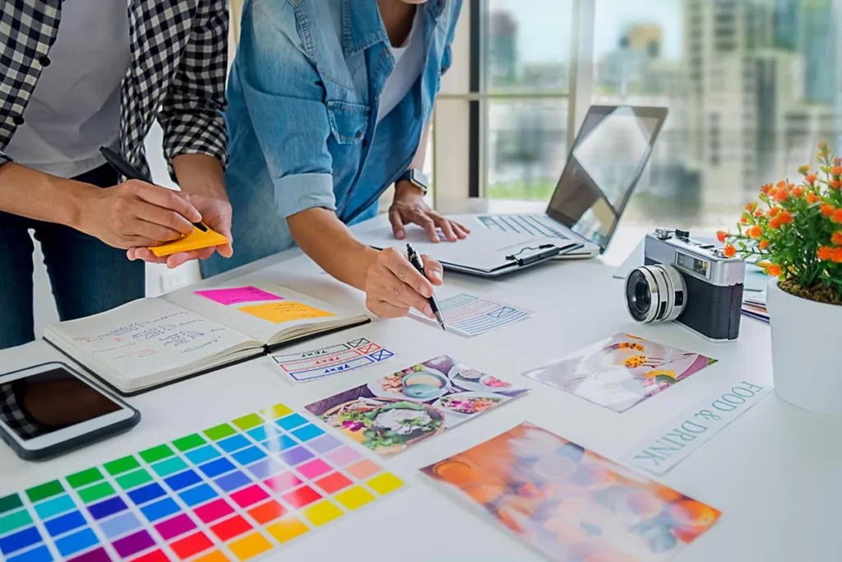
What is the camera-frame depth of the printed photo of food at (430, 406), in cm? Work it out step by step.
Edge pixels: (306, 408), (527, 389)
Real span parallel to the image plane: about 21.2 cm
Apparent span = sqrt((527 - 306)^2 + (408 - 389)^2) = 222 px
Focal length: about 710 px
Depth = focal length * real span / apparent span = 710 * 21.2 / 222 = 67.8 cm
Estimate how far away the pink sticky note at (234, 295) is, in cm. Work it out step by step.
Edge pixels: (195, 291), (283, 299)
Real span parallel to the image plane: about 12.2 cm
Apparent span = sqrt((283 - 195)^2 + (299 - 291)^2) = 88 px
Depth = focal length * real span / apparent span = 710 * 12.2 / 88 = 98.4 cm
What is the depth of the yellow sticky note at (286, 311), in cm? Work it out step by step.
Edge pixels: (238, 308), (335, 314)
Real span parallel to the image plane: about 12.4 cm
Apparent span = sqrt((335 - 238)^2 + (314 - 308)^2) = 97 px
Depth = focal length * real span / apparent span = 710 * 12.4 / 97 = 90.8 cm
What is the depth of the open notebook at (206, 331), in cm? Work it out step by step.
Edge pixels: (46, 339), (367, 317)
Real span parallel to the image plane: about 38.6 cm
Apparent span = sqrt((367 - 46)^2 + (339 - 317)^2) = 322 px
Depth = focal length * real span / apparent span = 710 * 38.6 / 322 = 85.1 cm
